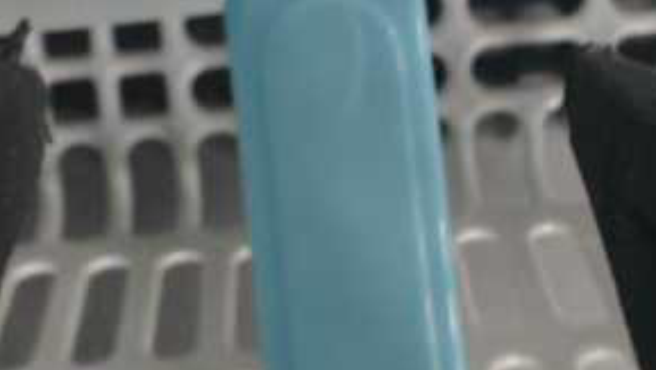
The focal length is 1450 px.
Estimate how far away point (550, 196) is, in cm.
27.9
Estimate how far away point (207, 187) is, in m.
0.272
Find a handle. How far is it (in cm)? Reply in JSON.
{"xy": [341, 241], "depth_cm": 17.4}
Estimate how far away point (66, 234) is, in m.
0.273
